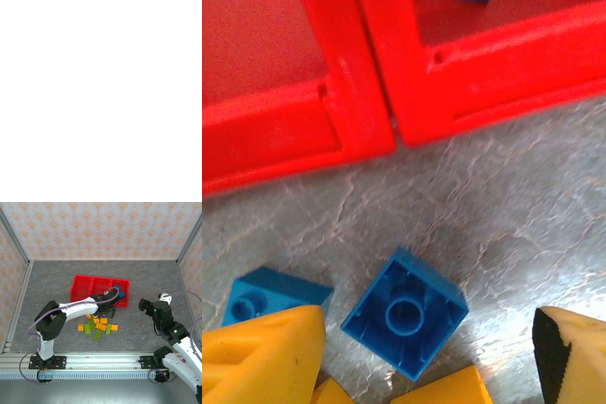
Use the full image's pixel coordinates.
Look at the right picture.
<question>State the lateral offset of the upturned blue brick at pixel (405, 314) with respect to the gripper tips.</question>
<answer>0.7 centimetres to the left</answer>
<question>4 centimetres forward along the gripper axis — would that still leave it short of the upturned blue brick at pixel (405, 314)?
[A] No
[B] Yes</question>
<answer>[A]</answer>
